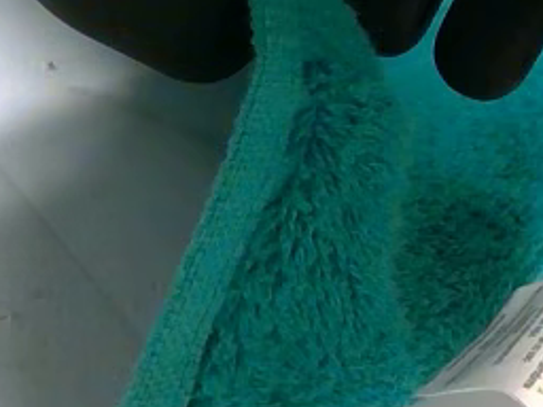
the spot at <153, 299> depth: 143 millimetres
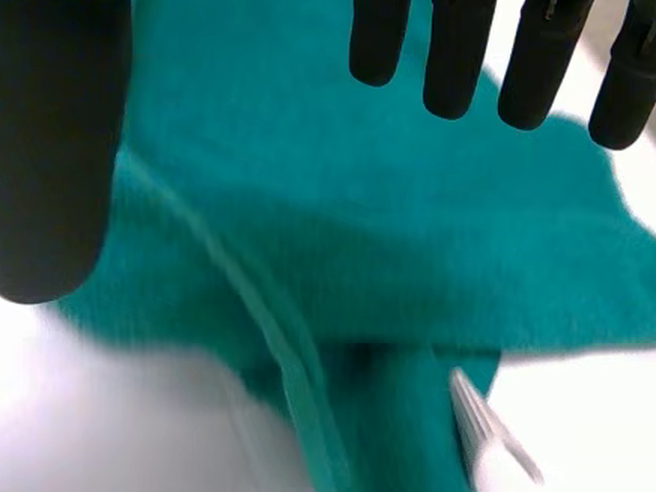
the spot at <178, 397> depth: 183 millimetres
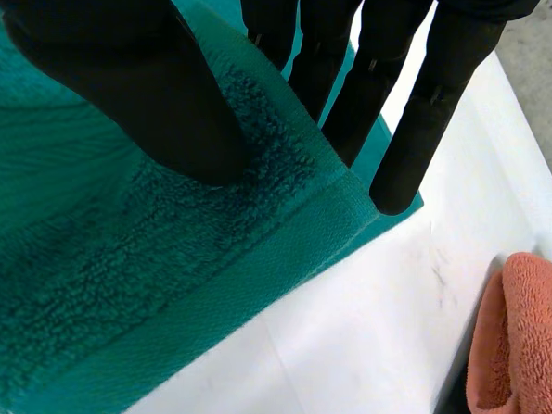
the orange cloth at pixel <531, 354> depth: 225 millimetres
